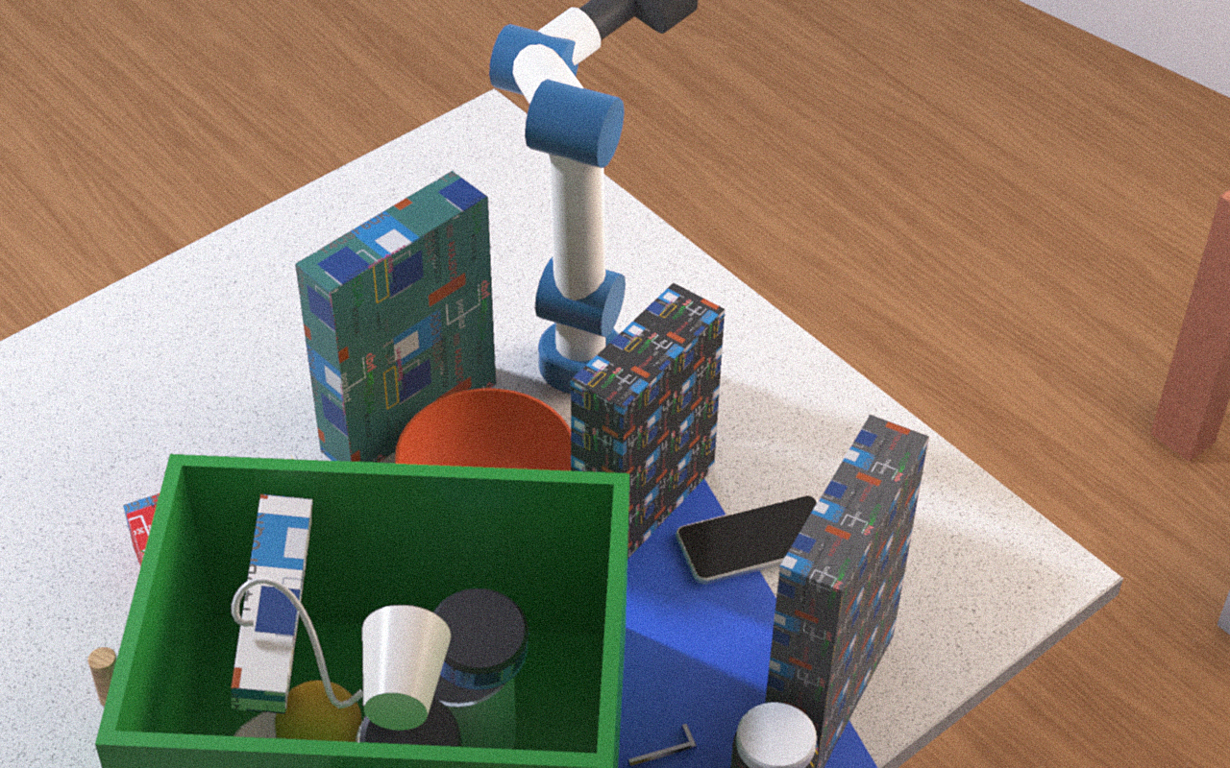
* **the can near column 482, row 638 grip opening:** 0.07 m
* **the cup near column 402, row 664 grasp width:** 0.06 m
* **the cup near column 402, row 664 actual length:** 0.10 m
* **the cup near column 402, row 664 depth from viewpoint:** 1.69 m
